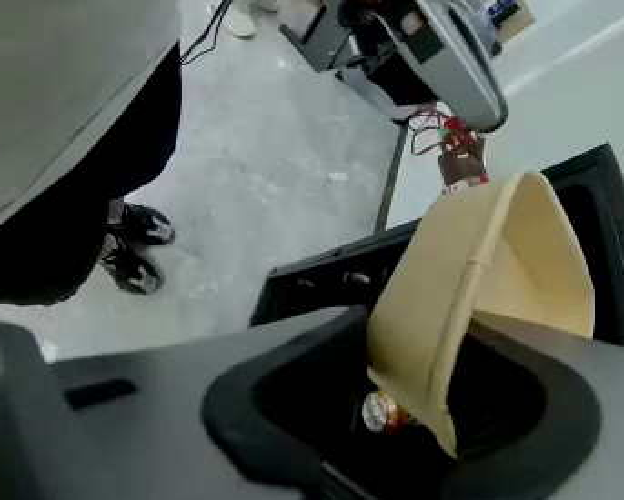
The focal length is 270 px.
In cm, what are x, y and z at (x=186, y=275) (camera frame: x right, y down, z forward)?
(-42.6, 9.5, 97.7)

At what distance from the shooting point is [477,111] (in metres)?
0.119

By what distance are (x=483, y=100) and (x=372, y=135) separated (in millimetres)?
1458

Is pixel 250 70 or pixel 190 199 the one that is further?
pixel 250 70

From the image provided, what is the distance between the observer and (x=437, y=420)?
0.077m

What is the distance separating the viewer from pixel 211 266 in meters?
1.014

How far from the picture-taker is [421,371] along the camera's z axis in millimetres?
85

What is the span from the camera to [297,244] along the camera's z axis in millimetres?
1156

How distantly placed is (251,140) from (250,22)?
71.7cm

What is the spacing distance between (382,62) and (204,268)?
959 millimetres

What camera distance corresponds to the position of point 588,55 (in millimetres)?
558

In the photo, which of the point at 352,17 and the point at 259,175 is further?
the point at 259,175

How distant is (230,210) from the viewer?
1068 millimetres

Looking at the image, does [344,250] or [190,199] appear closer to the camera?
[344,250]

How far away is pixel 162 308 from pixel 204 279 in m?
0.167

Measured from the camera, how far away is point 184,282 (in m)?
0.971

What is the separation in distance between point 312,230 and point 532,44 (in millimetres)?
1327

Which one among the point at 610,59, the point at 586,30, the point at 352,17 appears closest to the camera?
the point at 352,17

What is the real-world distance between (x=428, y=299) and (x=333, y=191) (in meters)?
1.212

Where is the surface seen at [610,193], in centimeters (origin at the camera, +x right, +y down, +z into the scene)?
(25.0, -3.4, 14.1)

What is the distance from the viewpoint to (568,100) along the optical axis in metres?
0.649

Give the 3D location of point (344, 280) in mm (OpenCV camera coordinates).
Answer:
(68, 67, 603)

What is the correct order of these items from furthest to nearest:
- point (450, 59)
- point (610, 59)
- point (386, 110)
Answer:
point (386, 110)
point (610, 59)
point (450, 59)
